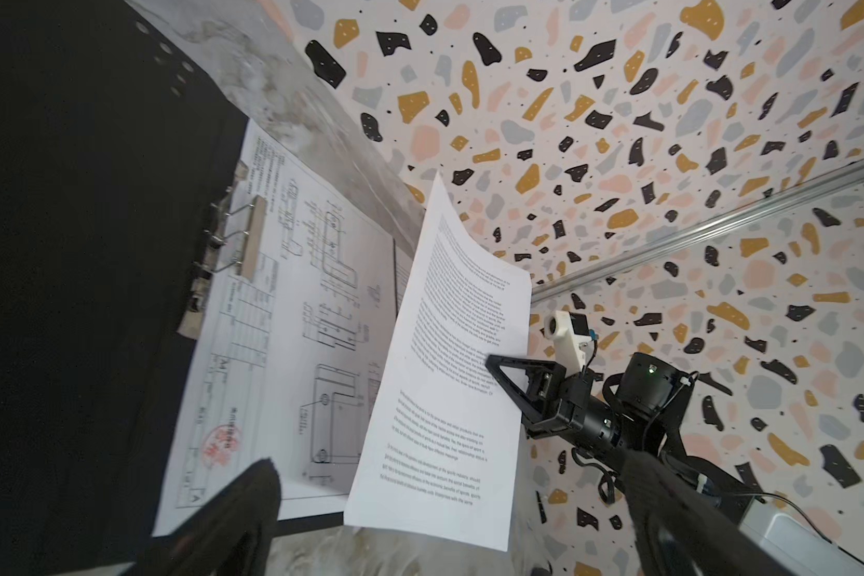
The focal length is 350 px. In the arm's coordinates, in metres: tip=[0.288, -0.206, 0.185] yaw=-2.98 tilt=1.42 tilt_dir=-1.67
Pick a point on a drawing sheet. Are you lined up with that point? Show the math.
Drawing sheet: pixel (295, 330)
Where the gripper would land if it went straight down: (108, 554)
Offset right in the picture ≈ 0.045 m
Offset up in the picture ≈ 0.145 m
Picture right, in the arm's axes = (cos(yaw), sin(yaw)) = (cos(-2.98), sin(-2.98)) = (-0.987, -0.161)
Picture up, in the arm's axes = (-sin(yaw), cos(yaw)) = (0.161, -0.987)
Move = offset right × picture right + offset up × picture up = 0.045 × (-0.987, -0.161) + 0.145 × (0.161, -0.987) = (-0.021, -0.150) m
Target = tip + move = (0.288, -0.206) + (-0.021, -0.150) = (0.267, -0.356) m
Distance to move = √((-0.021)² + (-0.150)²) = 0.151 m
Lined up (within 0.02 m)? 0.151 ≥ 0.02, so no
